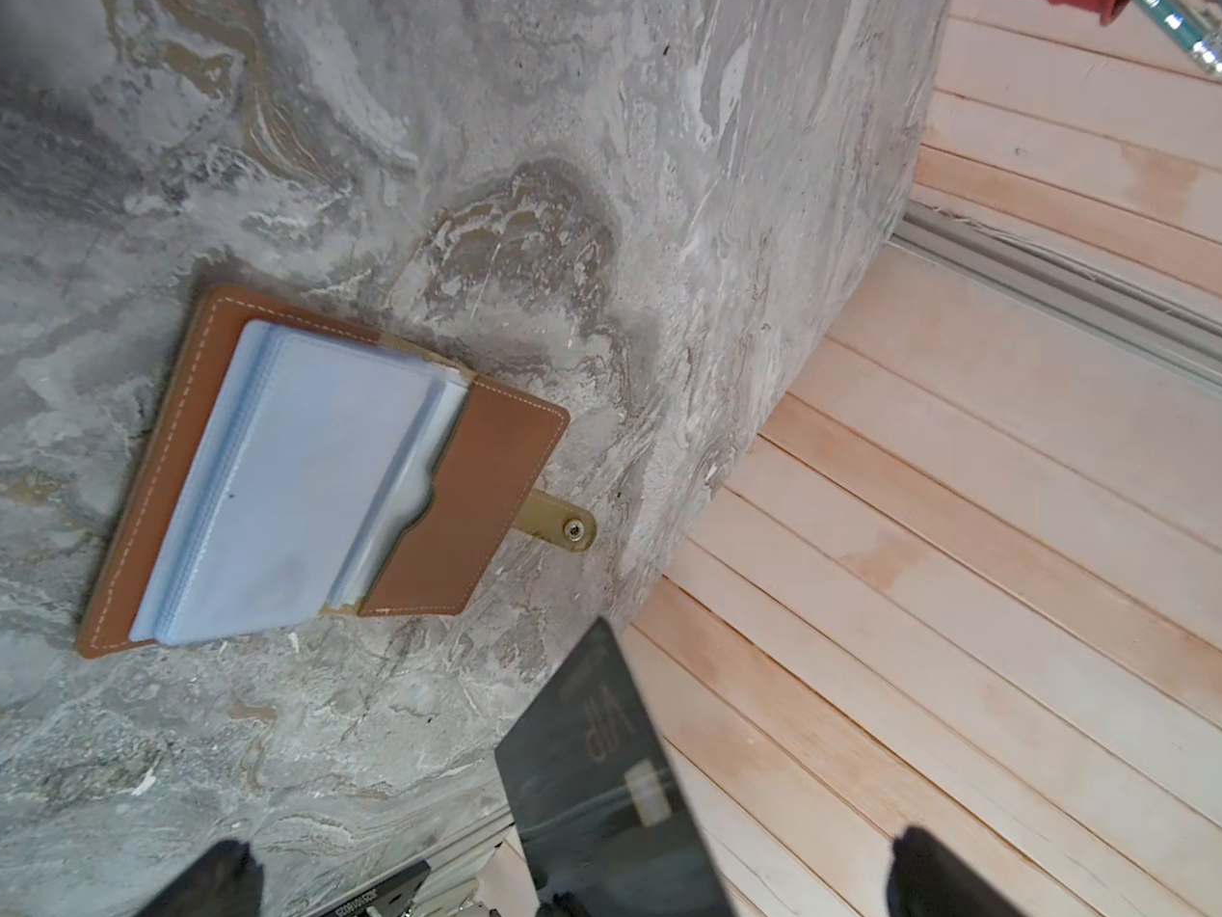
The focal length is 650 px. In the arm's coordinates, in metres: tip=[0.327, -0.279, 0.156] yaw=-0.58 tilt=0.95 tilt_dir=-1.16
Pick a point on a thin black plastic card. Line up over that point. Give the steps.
Thin black plastic card: pixel (621, 801)
Where the gripper would land: (84, 395)
Gap right in the picture ≈ 0.018 m
Gap up in the picture ≈ -0.016 m
Picture right, in the arm's axes = (cos(yaw), sin(yaw)) = (cos(-0.58), sin(-0.58)) = (0.836, -0.548)
Picture up, in the arm's axes = (-sin(yaw), cos(yaw)) = (0.548, 0.836)
Move = gap right · picture right + gap up · picture up = 0.018 · (0.836, -0.548) + (-0.016) · (0.548, 0.836) = (0.006, -0.023) m
Target = tip + move = (0.327, -0.279) + (0.006, -0.023) = (0.333, -0.302) m
Distance to move = √(0.006² + (-0.023)²) = 0.024 m
Lined up already (within 0.02 m)? 0.024 ≥ 0.02, so no
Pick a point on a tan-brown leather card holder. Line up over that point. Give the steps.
Tan-brown leather card holder: pixel (461, 502)
Where the gripper would land: (84, 395)
Gap right in the picture ≈ 0.083 m
Gap up in the picture ≈ -0.107 m
Picture right, in the arm's axes = (cos(yaw), sin(yaw)) = (cos(-0.58), sin(-0.58)) = (0.836, -0.548)
Picture up, in the arm's axes = (-sin(yaw), cos(yaw)) = (0.548, 0.836)
Move = gap right · picture right + gap up · picture up = 0.083 · (0.836, -0.548) + (-0.107) · (0.548, 0.836) = (0.011, -0.135) m
Target = tip + move = (0.327, -0.279) + (0.011, -0.135) = (0.338, -0.414) m
Distance to move = √(0.011² + (-0.135)²) = 0.135 m
Lined up already (within 0.02 m)? 0.135 ≥ 0.02, so no
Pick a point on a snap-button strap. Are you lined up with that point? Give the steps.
Snap-button strap: pixel (561, 527)
Where the gripper would land: (84, 395)
Gap right in the picture ≈ 0.130 m
Gap up in the picture ≈ -0.161 m
Picture right, in the arm's axes = (cos(yaw), sin(yaw)) = (cos(-0.58), sin(-0.58)) = (0.836, -0.548)
Picture up, in the arm's axes = (-sin(yaw), cos(yaw)) = (0.548, 0.836)
Move = gap right · picture right + gap up · picture up = 0.130 · (0.836, -0.548) + (-0.161) · (0.548, 0.836) = (0.020, -0.206) m
Target = tip + move = (0.327, -0.279) + (0.020, -0.206) = (0.347, -0.485) m
Distance to move = √(0.020² + (-0.206)²) = 0.207 m
Lined up (within 0.02 m)? 0.207 ≥ 0.02, so no
